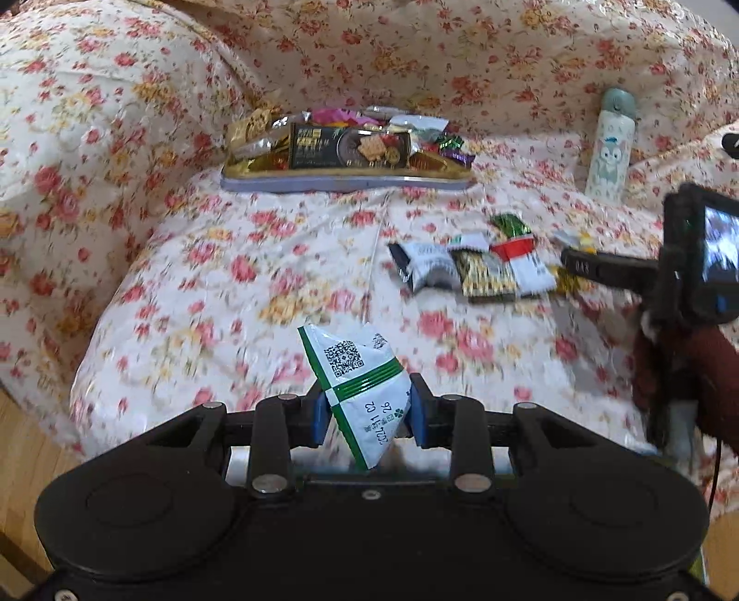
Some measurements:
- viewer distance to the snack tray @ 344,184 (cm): 36.8
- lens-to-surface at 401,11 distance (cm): 33.4
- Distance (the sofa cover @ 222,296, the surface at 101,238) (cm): 15.6
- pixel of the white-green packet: 358,386
